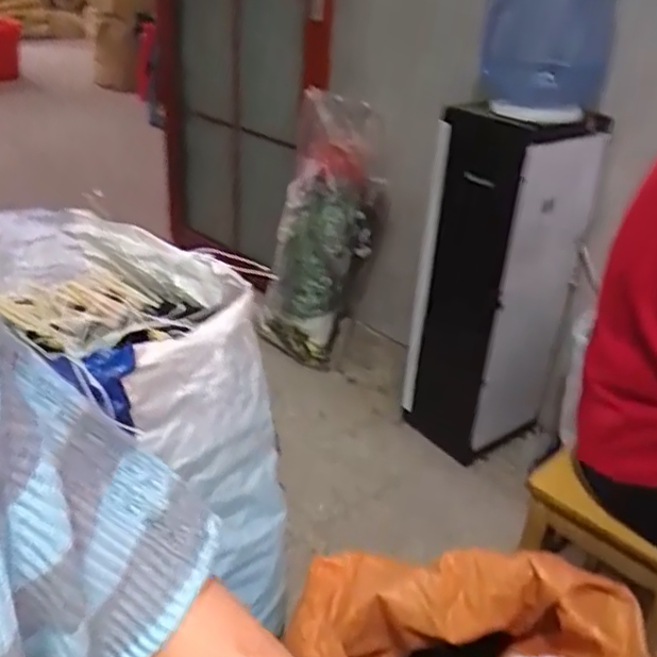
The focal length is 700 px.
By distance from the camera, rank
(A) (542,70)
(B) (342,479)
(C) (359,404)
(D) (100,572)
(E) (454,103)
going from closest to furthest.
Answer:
(D) (100,572), (A) (542,70), (E) (454,103), (B) (342,479), (C) (359,404)

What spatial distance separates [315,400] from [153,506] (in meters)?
1.51

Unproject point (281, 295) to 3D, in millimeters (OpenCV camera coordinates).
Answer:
(-124, -88, 1820)

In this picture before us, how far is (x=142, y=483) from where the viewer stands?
328 mm

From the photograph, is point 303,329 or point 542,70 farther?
point 303,329

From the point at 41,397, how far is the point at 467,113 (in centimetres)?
121.6

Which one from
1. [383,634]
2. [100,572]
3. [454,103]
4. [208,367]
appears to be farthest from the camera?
[454,103]

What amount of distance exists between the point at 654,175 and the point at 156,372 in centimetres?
68.6

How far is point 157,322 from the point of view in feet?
2.04

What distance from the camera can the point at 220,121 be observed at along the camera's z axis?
2.11m

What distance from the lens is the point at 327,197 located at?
5.838ft

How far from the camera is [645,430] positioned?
2.703 feet

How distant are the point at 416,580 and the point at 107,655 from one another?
0.57m

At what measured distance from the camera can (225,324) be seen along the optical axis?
0.61 m

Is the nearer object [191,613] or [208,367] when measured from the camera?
[191,613]

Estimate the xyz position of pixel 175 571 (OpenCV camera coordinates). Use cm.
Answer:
(-7.3, 11.7, 33.4)

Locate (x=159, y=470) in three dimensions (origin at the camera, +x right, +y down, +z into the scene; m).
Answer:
(-0.081, 0.068, 0.333)

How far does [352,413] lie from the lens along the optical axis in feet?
5.92

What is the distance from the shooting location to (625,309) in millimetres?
840

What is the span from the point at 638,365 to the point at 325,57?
3.805 feet

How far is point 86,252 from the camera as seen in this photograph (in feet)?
2.68

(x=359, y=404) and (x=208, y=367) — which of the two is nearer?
(x=208, y=367)

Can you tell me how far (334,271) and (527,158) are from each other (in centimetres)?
67.4
